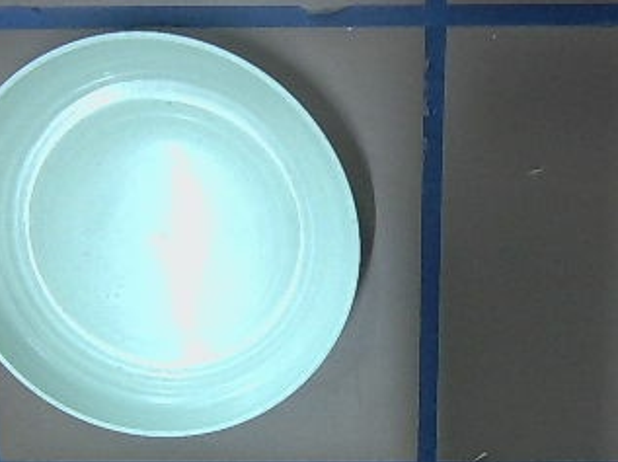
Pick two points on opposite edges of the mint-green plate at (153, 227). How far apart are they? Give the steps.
Physical size ≈ 19.7 cm
Edge pixels: (65, 410), (240, 59)
Size in pixels = √((240 - 65)² + (410 - 59)²) = 392 px
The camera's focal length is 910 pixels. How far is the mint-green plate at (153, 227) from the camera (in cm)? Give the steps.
Distance = focal length · physical size / size in pixels = 910 · 19.7 / 392 = 45.7 cm
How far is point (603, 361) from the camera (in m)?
0.476
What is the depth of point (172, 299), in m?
0.461
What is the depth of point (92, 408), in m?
0.463
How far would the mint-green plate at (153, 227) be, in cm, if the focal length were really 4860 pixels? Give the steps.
Distance = focal length · physical size / size in pixels = 4860 · 19.7 / 392 = 244.2 cm
